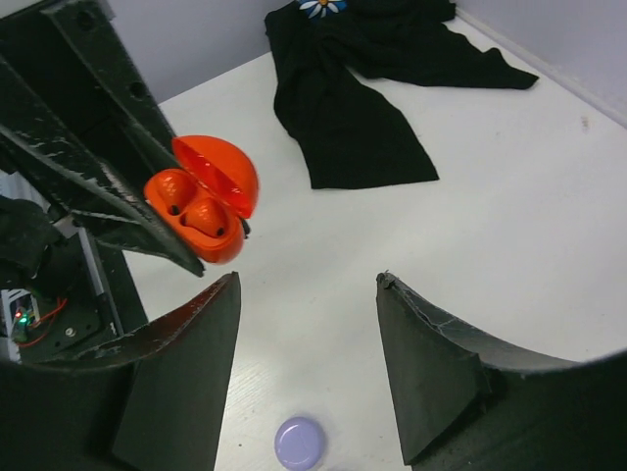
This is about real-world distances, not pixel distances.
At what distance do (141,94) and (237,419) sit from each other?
0.352 metres

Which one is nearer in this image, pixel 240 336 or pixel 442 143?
pixel 240 336

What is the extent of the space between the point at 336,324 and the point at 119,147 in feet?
1.043

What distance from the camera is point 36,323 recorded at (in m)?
0.473

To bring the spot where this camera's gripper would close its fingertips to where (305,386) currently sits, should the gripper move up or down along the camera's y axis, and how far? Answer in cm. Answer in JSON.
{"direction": "down", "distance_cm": 14.7}

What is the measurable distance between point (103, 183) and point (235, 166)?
6.0 cm

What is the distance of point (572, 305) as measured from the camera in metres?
0.429

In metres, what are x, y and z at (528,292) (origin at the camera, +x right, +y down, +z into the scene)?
(0.251, 0.065, 0.442)

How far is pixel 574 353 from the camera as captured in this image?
405 mm

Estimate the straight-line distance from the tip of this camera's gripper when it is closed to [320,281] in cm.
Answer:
32.9

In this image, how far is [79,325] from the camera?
1.542 feet

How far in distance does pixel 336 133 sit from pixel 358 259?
19.8cm

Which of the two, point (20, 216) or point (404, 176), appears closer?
point (20, 216)

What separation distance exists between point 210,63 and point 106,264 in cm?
42.6

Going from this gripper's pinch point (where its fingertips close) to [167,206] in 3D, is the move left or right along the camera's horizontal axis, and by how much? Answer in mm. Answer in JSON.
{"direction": "left", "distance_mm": 58}

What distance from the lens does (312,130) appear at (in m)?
0.570

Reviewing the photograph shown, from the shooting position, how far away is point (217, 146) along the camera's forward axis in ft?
0.492

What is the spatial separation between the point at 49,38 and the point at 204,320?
150 mm

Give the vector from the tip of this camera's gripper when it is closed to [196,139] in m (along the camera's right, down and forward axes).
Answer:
(-0.045, -0.055, 0.002)

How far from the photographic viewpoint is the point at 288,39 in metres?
0.623

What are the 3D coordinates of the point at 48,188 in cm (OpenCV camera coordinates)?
(-12.6, -2.3, 18.0)

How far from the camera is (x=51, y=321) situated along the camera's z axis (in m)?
0.475

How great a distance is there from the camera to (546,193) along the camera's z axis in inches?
19.81

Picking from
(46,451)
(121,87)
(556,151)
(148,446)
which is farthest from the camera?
(556,151)

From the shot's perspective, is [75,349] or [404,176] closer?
[75,349]

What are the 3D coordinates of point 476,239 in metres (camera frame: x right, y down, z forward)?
(0.206, 0.004, 0.482)

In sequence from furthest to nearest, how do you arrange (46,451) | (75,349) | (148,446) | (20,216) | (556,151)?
(556,151) > (75,349) > (20,216) > (148,446) > (46,451)
